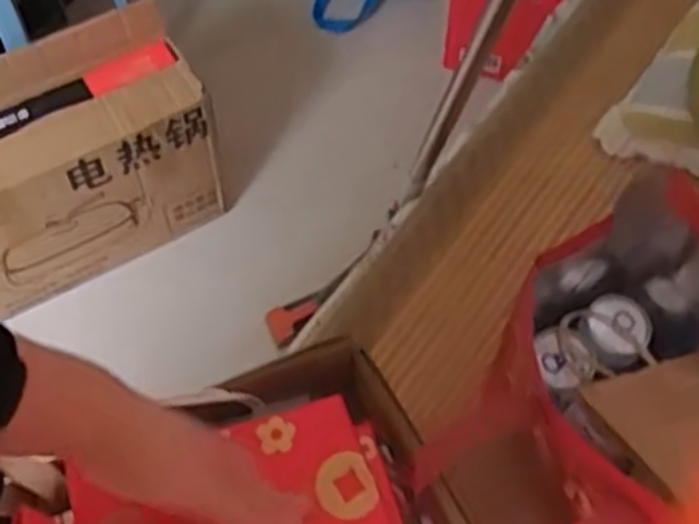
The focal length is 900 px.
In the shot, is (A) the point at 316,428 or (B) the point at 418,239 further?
(B) the point at 418,239

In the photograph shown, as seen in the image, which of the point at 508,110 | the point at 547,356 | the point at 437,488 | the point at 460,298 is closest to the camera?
the point at 437,488

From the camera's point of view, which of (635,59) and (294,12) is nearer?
(635,59)

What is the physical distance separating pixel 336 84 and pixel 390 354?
99.4 centimetres

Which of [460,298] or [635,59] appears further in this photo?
[635,59]

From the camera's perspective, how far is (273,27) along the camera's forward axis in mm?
1884

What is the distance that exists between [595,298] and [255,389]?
368mm

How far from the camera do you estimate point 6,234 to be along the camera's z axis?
1349mm

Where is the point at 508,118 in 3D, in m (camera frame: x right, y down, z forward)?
(0.187, -0.170, 1.063)

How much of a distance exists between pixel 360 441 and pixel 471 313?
1.173ft

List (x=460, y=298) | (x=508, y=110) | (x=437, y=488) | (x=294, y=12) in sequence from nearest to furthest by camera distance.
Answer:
1. (x=437, y=488)
2. (x=460, y=298)
3. (x=508, y=110)
4. (x=294, y=12)

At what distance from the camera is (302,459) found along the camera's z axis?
2.037 ft

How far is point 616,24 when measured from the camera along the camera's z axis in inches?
45.62

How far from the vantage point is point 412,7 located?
1876 mm

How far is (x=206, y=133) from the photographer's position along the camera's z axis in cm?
141.4

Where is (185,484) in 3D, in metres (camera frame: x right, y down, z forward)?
(-0.097, 0.131, 0.532)

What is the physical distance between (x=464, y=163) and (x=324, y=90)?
86.4cm

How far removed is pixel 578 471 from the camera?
64.6 cm

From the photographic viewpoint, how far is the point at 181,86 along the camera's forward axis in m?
1.34

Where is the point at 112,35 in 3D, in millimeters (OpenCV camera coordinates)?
(-352, -337, 1321)

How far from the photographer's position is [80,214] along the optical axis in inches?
55.40

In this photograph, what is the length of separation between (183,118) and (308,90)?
582 millimetres

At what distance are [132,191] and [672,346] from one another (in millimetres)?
892
